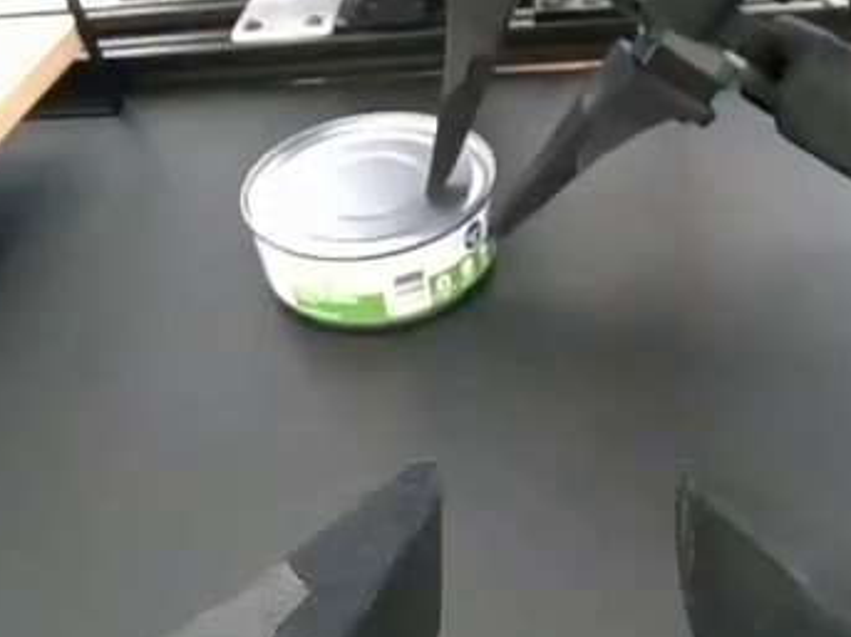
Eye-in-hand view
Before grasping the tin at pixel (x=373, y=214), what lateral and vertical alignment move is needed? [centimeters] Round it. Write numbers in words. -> left five centimetres; up one centimetre
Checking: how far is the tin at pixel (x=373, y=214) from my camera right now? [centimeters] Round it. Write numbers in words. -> twenty-six centimetres
